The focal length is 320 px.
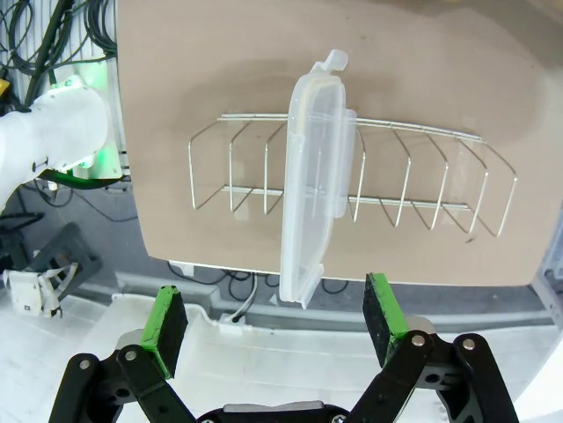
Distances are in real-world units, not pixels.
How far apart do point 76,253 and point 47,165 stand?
1621 mm

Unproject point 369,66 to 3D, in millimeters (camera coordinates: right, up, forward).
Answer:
(89, 159, 305)

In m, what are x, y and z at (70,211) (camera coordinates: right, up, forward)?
(-1.356, 0.037, 1.708)

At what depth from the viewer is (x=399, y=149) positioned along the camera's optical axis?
1.105 ft

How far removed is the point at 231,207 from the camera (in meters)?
0.402

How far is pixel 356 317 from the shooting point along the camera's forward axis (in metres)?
1.640

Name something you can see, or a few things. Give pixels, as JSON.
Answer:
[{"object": "spare lid", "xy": [316, 176]}, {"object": "wire rack", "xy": [422, 189]}]

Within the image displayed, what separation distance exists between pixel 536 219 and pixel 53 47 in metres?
0.891

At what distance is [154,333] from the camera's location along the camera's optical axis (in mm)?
98

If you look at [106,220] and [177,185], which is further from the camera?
[106,220]

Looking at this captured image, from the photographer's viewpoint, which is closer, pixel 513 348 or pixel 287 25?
pixel 287 25

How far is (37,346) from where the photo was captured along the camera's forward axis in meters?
1.431

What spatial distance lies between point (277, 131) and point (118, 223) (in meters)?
1.629

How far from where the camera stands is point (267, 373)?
4.652 ft

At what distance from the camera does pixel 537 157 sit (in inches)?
11.93

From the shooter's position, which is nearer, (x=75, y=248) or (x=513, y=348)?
(x=513, y=348)

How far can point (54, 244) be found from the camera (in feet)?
5.301

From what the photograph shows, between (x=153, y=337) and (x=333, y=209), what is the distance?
279mm
